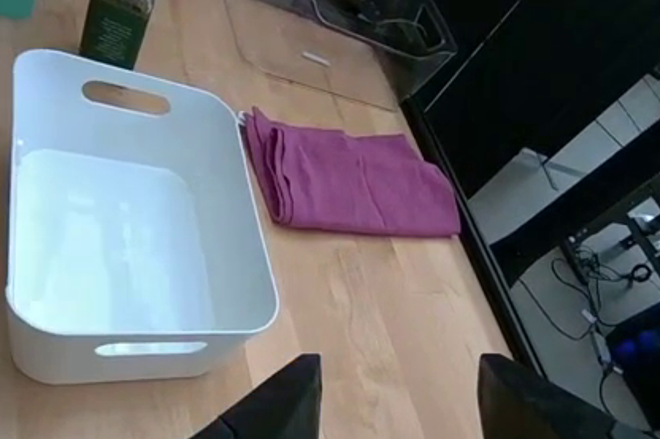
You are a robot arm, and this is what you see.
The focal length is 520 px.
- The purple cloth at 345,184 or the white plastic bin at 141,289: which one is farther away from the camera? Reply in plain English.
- Of the purple cloth at 345,184 and the white plastic bin at 141,289, the one sitting further away is the purple cloth.
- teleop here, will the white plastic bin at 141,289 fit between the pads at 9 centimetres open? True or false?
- False
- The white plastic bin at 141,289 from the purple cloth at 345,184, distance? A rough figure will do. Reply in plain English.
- Straight-line distance, the white plastic bin at 141,289 to the purple cloth at 345,184: 24 centimetres.
